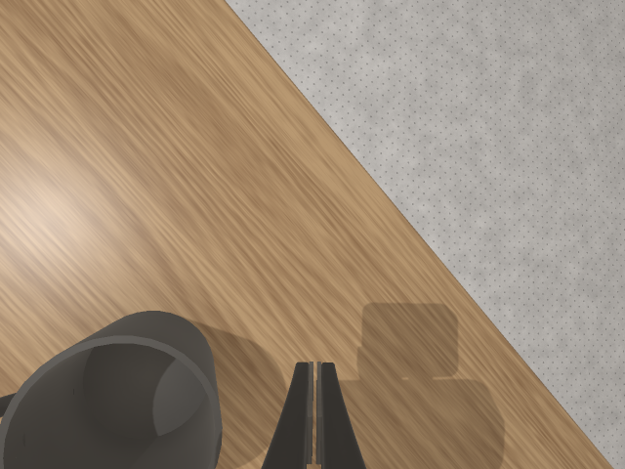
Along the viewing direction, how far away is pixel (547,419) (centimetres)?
Approximately 34.9 centimetres.
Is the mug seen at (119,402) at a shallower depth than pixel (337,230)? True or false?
True.
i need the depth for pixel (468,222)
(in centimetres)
Approximately 120.5 centimetres.
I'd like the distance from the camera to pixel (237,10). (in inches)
Approximately 42.8 inches.
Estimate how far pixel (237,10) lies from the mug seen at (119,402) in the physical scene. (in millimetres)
Approximately 1067 millimetres.
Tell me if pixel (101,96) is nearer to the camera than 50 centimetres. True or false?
True.
